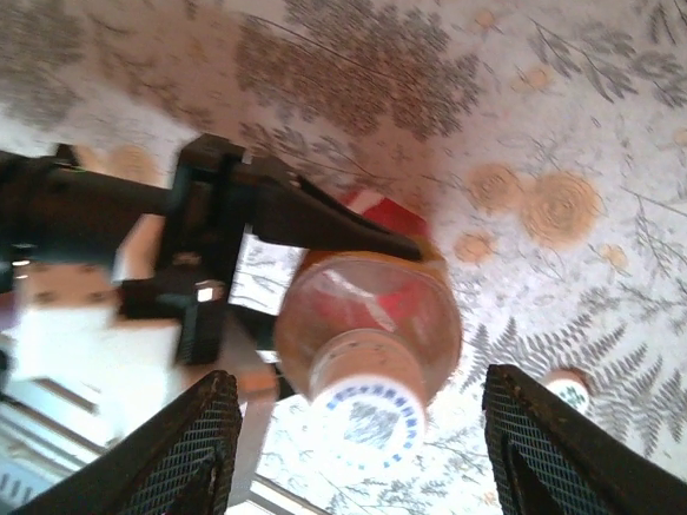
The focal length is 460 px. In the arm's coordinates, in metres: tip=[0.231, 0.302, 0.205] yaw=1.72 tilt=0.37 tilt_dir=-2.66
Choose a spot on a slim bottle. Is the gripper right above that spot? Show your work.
Slim bottle: pixel (369, 315)
Where the gripper would land: (372, 351)
Error right in the image ≈ -0.005 m
Error up in the image ≈ 0.000 m
Image right, in the arm's axes = (cos(yaw), sin(yaw)) = (cos(1.72), sin(1.72)) = (-0.149, 0.989)
Image up, in the arm's axes = (-sin(yaw), cos(yaw)) = (-0.989, -0.149)
Move = error right × image right + error up × image up = -0.005 × (-0.149, 0.989) + 0.000 × (-0.989, -0.149) = (0.001, -0.005) m
Goal = tip + move = (0.231, 0.302) + (0.001, -0.005) = (0.232, 0.297) m
Length of the move = √(0.001² + (-0.005)²) = 0.005 m
Lined up (within 0.02 m)? 0.005 < 0.02, so yes
